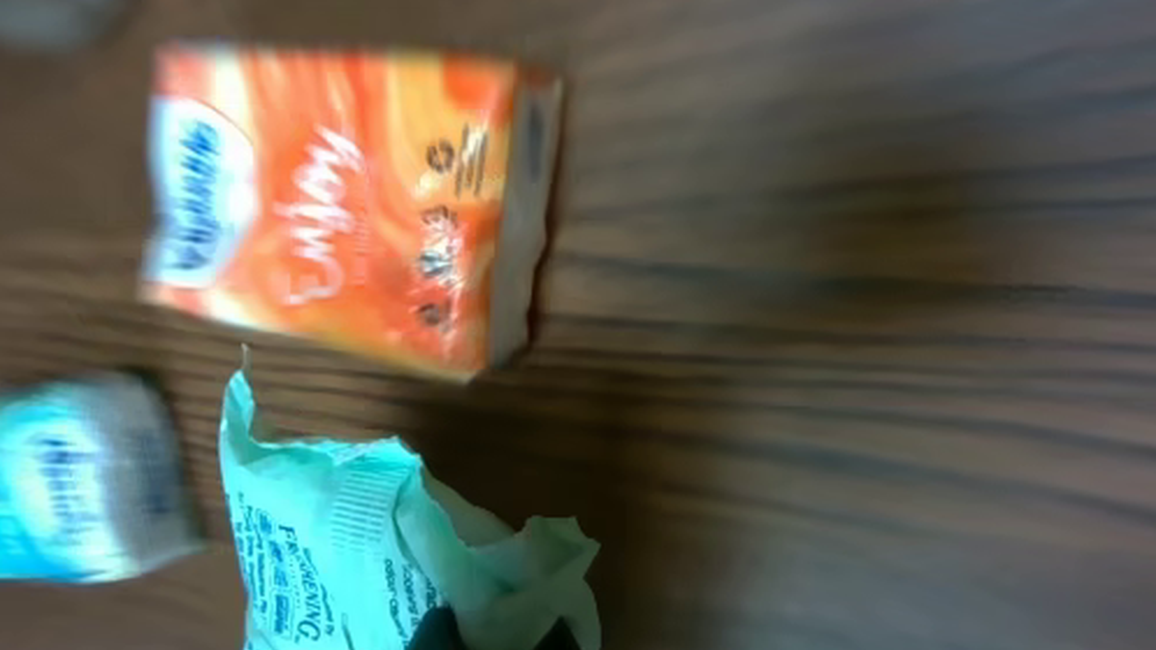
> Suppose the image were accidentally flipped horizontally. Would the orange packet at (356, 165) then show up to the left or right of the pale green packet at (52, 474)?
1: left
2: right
1
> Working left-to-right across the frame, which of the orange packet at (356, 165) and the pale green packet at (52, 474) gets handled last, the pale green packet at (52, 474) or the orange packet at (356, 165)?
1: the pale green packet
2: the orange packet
2
